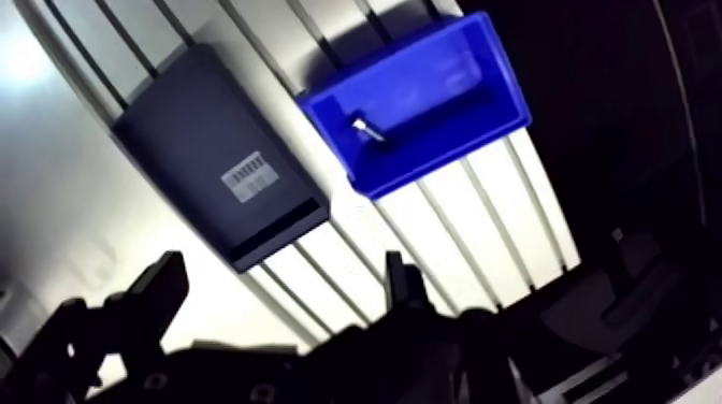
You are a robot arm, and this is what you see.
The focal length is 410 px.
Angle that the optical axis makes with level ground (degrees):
65
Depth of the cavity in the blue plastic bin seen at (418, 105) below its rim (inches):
2.8
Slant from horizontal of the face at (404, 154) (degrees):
85
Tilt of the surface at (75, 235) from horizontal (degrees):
0
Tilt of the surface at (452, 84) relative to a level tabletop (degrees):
3
